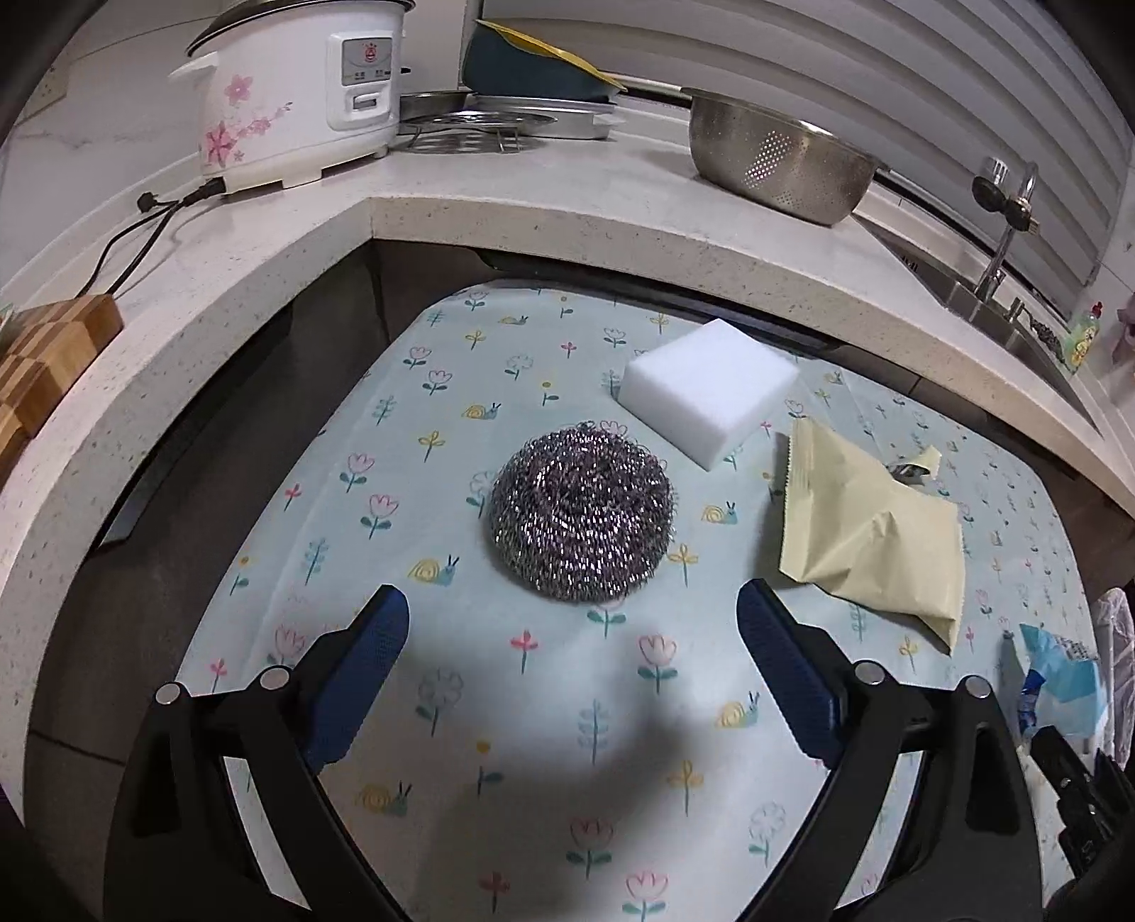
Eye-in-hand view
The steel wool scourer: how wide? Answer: Approx. 7.2 cm
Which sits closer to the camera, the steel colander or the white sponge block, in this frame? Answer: The white sponge block
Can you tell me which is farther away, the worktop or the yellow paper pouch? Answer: The worktop
